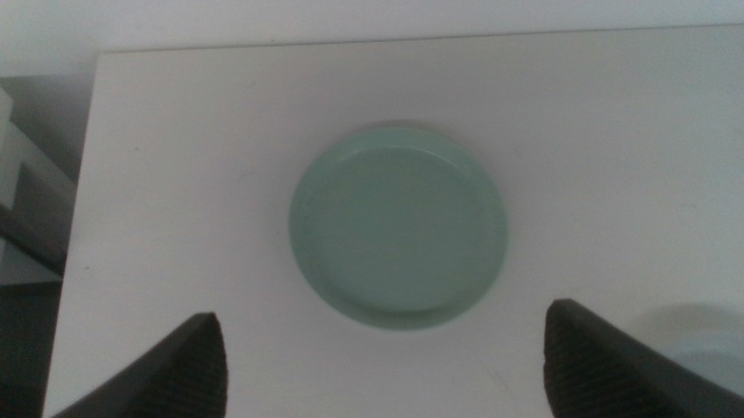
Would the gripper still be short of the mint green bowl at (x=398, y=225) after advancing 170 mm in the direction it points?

yep

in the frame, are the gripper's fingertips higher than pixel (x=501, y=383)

yep

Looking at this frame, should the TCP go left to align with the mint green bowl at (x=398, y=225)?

nope

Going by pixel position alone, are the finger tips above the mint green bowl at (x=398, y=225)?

nope

